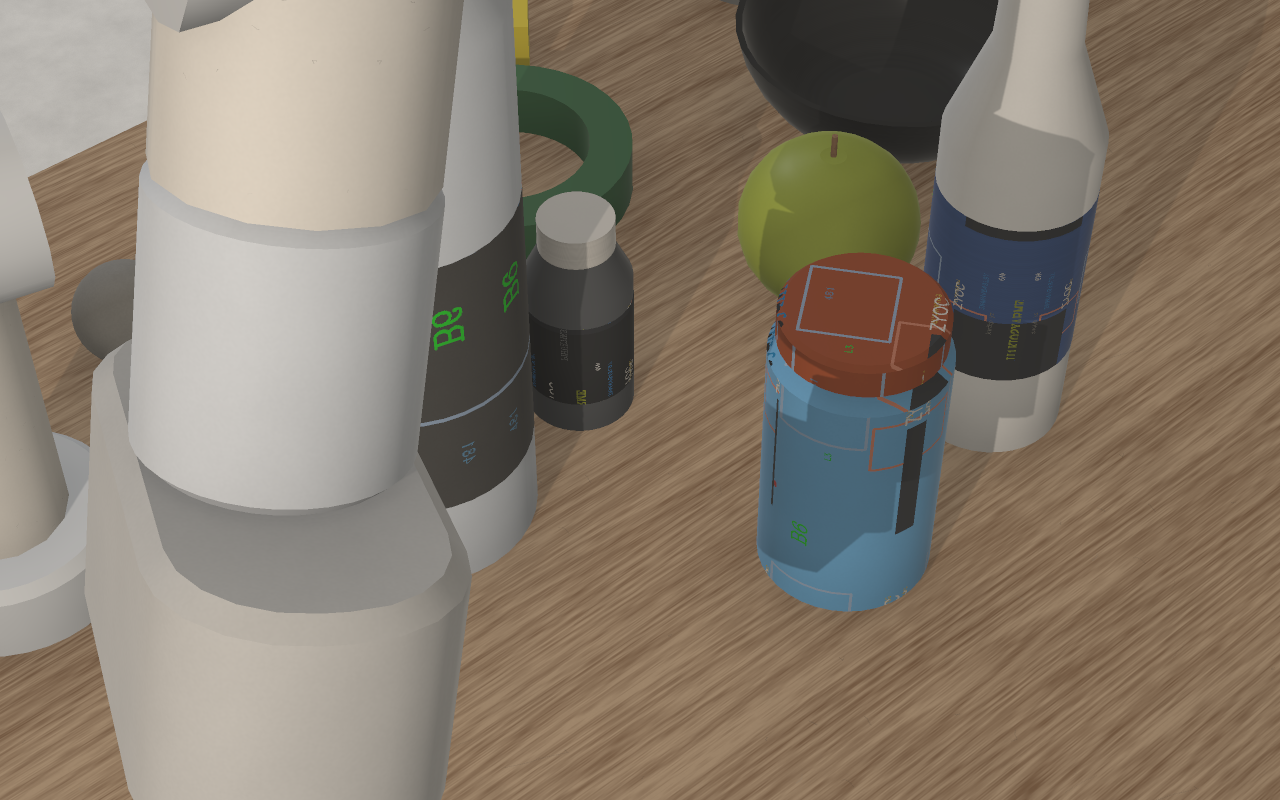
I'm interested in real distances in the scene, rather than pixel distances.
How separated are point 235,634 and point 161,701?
0.024 metres

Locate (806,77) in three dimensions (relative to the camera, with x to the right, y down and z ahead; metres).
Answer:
(0.077, -0.150, 1.046)

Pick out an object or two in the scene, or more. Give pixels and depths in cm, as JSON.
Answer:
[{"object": "bowl", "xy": [864, 64], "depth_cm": 105.8}, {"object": "jar", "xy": [854, 430], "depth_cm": 75.7}]

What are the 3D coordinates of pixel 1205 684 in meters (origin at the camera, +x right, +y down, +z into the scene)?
(0.203, 0.102, 0.808)

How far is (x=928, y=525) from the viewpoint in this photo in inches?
32.08

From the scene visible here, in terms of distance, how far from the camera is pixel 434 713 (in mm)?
396

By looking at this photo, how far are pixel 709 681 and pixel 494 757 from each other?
8.3cm

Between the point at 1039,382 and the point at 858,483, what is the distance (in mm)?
126

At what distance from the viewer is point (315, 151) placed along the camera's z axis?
367 millimetres

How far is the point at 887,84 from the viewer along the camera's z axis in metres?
1.048

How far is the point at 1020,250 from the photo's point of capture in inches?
32.00

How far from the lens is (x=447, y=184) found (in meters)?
0.712

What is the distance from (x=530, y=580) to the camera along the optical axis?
0.843 metres

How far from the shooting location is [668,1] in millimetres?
1102

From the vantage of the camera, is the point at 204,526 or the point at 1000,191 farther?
the point at 1000,191

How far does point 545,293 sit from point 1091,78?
0.216 m

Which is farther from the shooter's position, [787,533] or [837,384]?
[787,533]

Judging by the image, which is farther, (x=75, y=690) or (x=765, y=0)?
(x=765, y=0)
